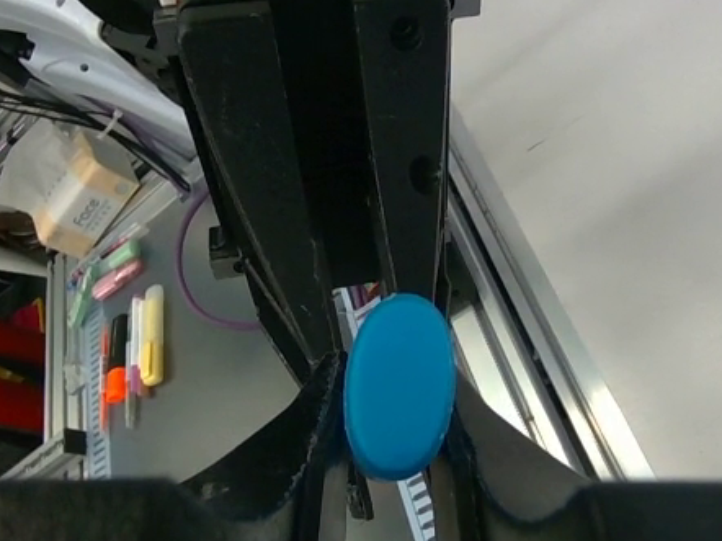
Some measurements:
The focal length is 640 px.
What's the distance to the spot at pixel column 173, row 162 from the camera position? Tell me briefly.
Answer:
Around 31.8 inches.
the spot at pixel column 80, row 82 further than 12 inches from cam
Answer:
Yep.
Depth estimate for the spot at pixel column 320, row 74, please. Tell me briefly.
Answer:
About 6.3 inches.
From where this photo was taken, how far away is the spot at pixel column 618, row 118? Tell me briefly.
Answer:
Looks like 18.9 inches.
